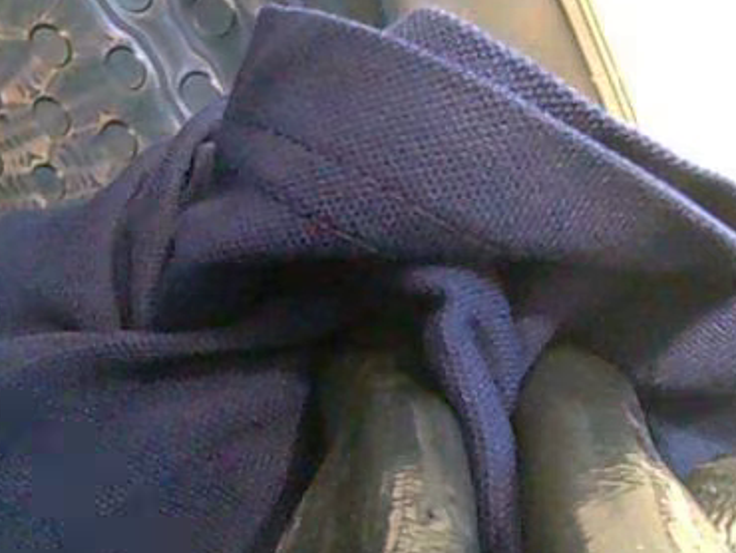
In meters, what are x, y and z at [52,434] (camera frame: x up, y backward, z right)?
(-0.018, -0.093, -0.036)

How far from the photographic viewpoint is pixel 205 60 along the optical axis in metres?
0.41

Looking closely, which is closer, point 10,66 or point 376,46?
point 376,46

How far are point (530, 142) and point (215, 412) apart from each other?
4.5cm

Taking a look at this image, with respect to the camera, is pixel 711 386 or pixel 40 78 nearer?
pixel 711 386

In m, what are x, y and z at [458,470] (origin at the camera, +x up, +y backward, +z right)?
(-0.017, -0.068, 0.008)

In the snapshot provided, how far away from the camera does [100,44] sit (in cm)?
41.8

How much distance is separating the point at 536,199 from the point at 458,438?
0.02 meters

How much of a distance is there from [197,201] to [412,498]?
45mm

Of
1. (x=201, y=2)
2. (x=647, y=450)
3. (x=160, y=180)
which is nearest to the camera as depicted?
(x=647, y=450)

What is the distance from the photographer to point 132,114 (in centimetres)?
43.6

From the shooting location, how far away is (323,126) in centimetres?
7.6

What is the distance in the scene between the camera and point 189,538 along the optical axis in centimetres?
9.0

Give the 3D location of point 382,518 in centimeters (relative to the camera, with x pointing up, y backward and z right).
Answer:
(-1.9, -6.3, 0.1)

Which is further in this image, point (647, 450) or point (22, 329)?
point (22, 329)

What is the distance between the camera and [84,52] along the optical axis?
1.382ft

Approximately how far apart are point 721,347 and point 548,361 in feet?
0.07

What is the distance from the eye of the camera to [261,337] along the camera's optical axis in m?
0.09

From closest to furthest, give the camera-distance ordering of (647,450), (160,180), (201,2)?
(647,450) < (160,180) < (201,2)

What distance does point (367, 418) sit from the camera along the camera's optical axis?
0.07 m

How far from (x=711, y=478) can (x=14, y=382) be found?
7.8 centimetres

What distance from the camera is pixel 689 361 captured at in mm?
88
